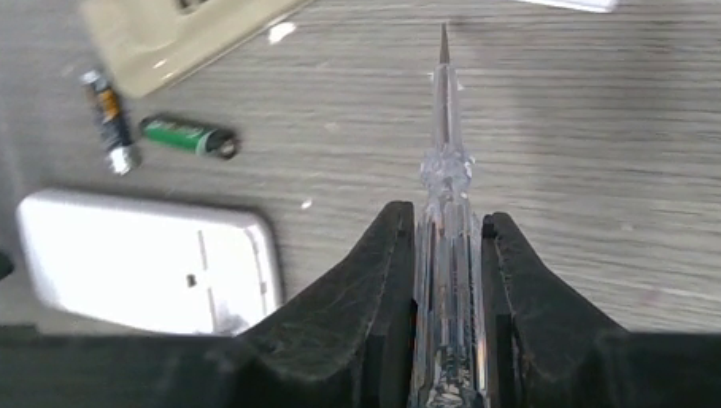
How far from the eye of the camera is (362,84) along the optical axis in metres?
0.230

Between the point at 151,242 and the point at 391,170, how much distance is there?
11.1cm

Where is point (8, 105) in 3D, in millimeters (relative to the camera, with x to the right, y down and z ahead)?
(-160, -46, 338)

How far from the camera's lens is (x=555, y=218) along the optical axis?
0.682ft

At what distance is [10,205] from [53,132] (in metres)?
0.059

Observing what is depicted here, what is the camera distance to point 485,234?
0.126m

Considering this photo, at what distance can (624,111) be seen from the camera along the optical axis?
18.5cm

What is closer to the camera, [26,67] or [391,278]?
[391,278]

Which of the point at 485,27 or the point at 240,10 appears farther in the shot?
the point at 240,10

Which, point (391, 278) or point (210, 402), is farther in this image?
point (391, 278)

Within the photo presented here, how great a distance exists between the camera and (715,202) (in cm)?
18.0

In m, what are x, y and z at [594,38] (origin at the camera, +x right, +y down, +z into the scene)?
(0.066, -0.046, 0.183)

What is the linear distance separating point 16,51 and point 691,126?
285 millimetres

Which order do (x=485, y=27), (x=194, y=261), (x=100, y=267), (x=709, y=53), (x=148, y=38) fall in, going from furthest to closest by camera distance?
(x=100, y=267) → (x=194, y=261) → (x=148, y=38) → (x=485, y=27) → (x=709, y=53)

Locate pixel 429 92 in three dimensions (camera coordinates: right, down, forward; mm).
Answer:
(22, -36, 217)

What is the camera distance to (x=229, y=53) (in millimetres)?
257

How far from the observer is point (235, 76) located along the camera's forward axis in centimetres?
25.9

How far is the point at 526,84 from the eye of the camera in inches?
7.82

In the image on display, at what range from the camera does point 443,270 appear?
0.392 ft

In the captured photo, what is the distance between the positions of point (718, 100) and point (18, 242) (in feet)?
1.094

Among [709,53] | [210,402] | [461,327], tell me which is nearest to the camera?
[210,402]

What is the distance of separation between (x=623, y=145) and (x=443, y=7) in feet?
0.224

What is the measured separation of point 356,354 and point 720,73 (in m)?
0.143
